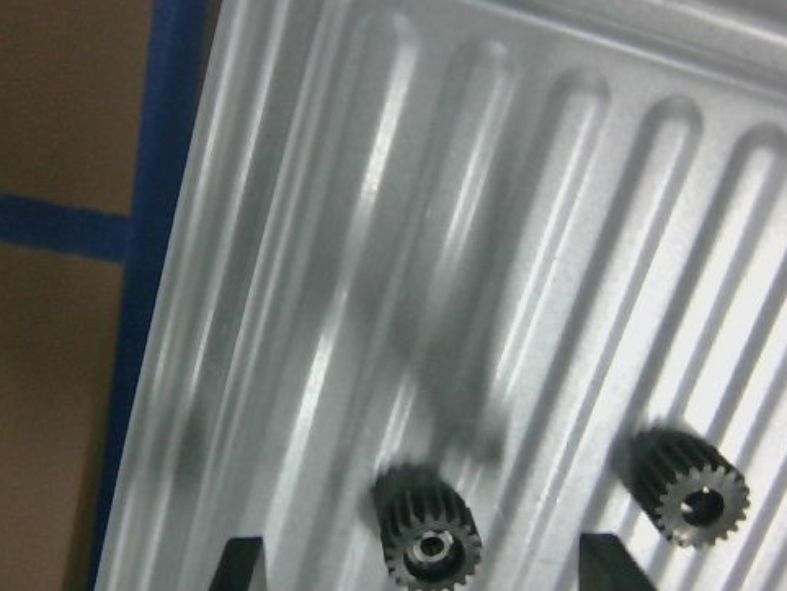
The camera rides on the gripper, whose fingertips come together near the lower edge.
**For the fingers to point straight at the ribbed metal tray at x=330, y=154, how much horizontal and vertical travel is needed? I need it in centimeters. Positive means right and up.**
(-1.8, +8.7)

